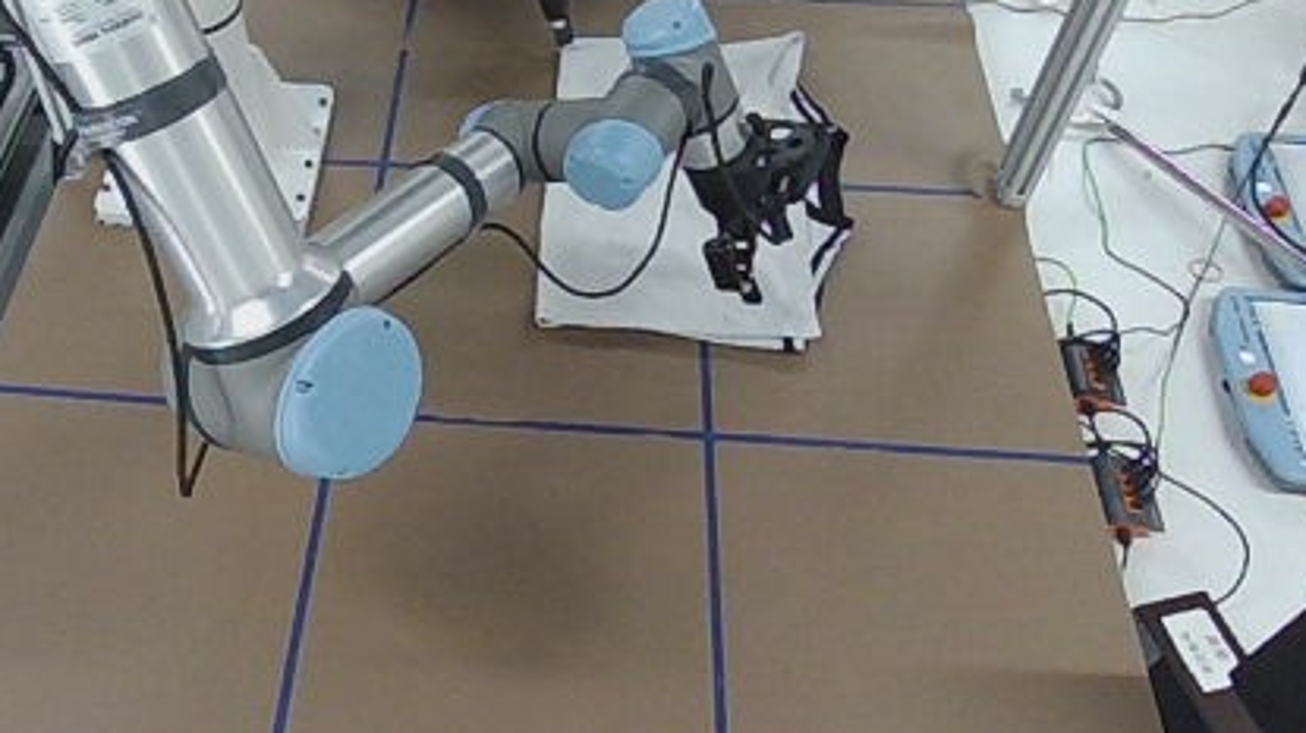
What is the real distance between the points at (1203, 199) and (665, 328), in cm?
84.1
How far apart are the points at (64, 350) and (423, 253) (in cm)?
52.2
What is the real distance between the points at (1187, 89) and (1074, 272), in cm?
49.7
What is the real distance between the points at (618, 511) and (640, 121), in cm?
39.5
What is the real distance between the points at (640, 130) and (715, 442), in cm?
38.2
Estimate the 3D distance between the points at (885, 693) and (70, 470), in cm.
84.0
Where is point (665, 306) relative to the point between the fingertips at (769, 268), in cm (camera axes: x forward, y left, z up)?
9.4, 9.6, -2.8
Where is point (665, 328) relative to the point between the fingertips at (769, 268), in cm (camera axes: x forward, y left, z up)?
8.1, 9.8, -5.5
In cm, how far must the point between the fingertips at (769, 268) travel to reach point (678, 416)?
18.3
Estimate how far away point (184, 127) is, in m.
0.673
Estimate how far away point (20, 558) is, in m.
1.151
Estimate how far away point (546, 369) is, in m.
1.292
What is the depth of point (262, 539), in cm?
116.4
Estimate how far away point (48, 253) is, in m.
1.383
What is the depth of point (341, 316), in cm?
74.6
